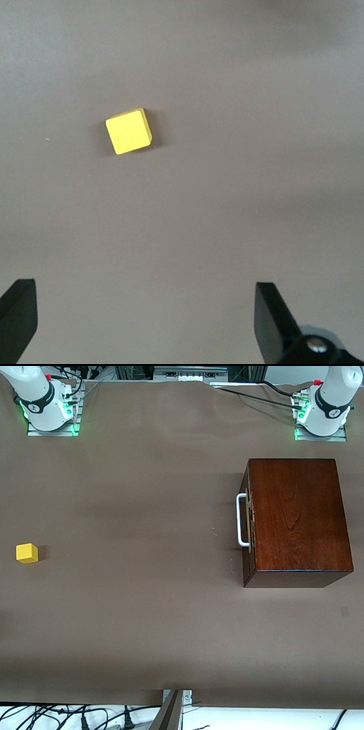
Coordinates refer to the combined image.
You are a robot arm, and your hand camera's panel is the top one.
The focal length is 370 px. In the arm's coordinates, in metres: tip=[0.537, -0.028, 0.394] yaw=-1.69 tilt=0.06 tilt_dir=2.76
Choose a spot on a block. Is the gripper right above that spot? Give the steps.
Block: at (128, 131)
Where the gripper would land: (167, 150)
Offset right in the picture ≈ -0.050 m
Offset up in the picture ≈ 0.034 m
Picture right, in the arm's axes = (cos(yaw), sin(yaw)) = (cos(-1.69), sin(-1.69)) = (-0.119, -0.993)
Picture up, in the arm's axes = (-sin(yaw), cos(yaw)) = (0.993, -0.119)
Move = offset right × picture right + offset up × picture up = -0.050 × (-0.119, -0.993) + 0.034 × (0.993, -0.119) = (0.040, 0.046) m
New position = tip + move = (0.537, -0.028) + (0.040, 0.046) = (0.577, 0.018) m
Distance to move = √(0.040² + 0.046²) = 0.061 m
Lined up (within 0.02 m)? 0.061 ≥ 0.02, so no
